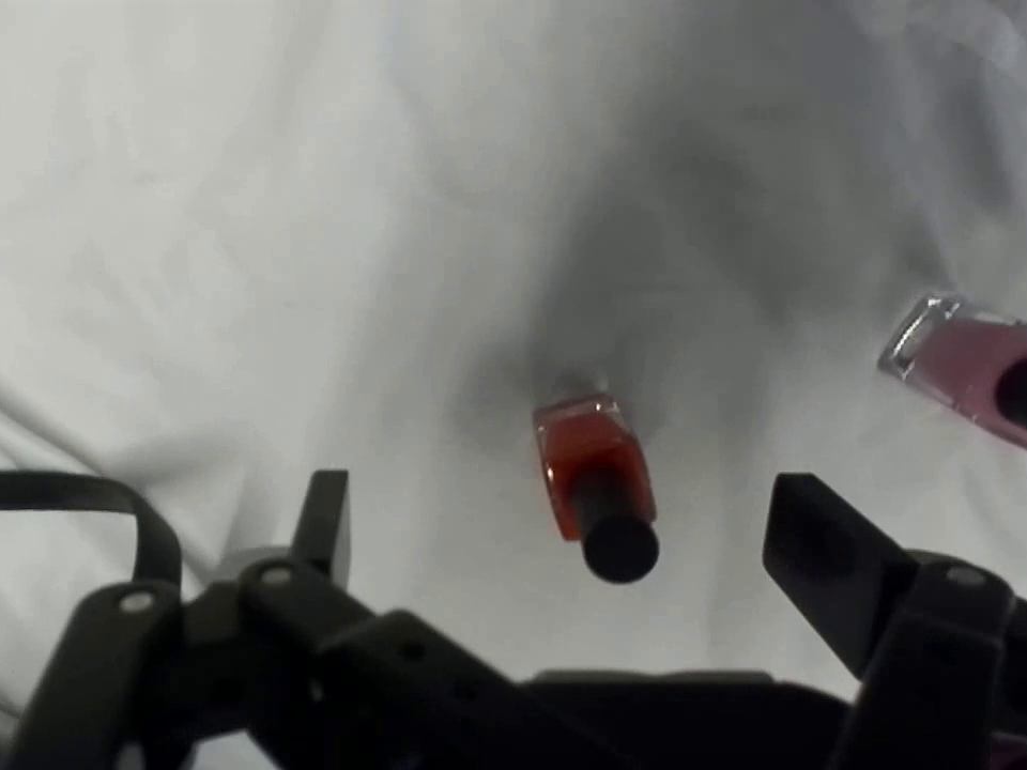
**Question:** How wide do my fingers need to spread to hold the red bottle near (597, 479)? (Unit: mm) Roughly is fine. Return JSON.
**Answer:** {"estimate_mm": 28}

**Question:** How far away from the viewer does the red bottle near (597, 479) sit? (Unit: mm) Roughly is fine. Return JSON.
**Answer:** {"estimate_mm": 212}

